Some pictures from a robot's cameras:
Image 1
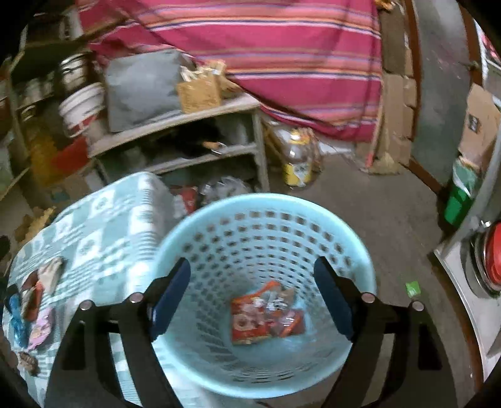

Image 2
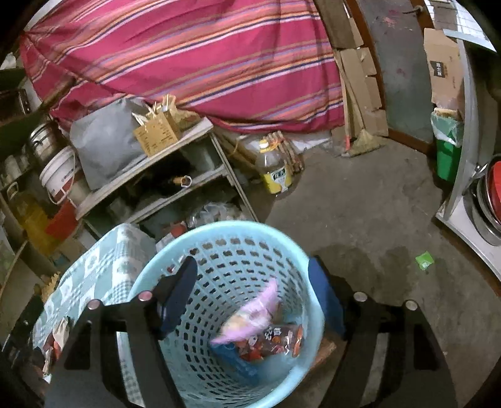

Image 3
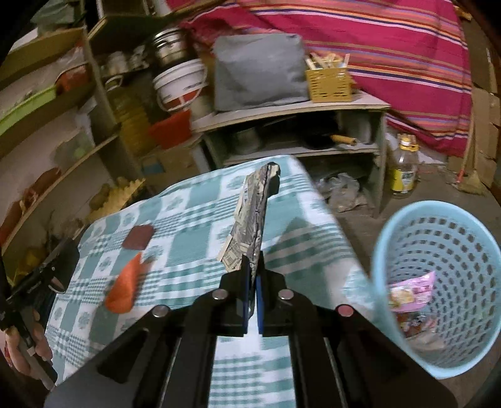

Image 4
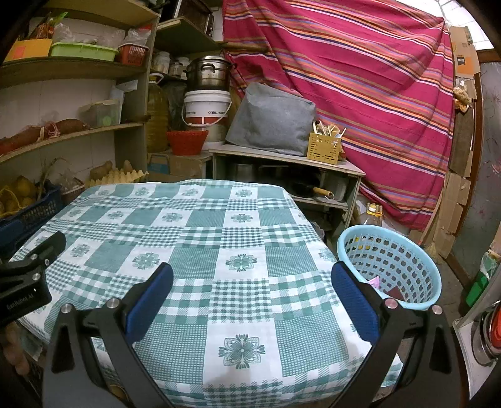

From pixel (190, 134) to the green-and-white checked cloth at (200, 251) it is 747 millimetres.
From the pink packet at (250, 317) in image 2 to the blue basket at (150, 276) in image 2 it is 171 millimetres.
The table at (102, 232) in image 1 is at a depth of 299 millimetres.
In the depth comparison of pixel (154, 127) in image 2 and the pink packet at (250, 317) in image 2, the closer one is the pink packet at (250, 317) in image 2.
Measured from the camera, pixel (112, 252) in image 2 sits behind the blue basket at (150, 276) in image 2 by 122 millimetres.
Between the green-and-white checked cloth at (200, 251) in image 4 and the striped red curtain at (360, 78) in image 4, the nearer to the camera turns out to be the green-and-white checked cloth.
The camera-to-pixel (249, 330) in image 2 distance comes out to 267 millimetres.
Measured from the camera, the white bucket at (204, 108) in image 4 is 1007 millimetres away.
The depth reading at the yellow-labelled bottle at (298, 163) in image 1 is 999 millimetres.
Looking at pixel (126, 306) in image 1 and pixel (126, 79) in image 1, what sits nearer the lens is pixel (126, 306) in image 1.
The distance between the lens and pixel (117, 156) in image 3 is 764 millimetres.
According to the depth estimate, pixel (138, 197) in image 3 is 792 millimetres from the camera.
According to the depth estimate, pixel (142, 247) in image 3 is 346 millimetres from the camera.
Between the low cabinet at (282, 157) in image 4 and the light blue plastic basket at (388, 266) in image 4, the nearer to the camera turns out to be the light blue plastic basket.
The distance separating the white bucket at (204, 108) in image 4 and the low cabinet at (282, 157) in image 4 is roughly 561 millimetres.
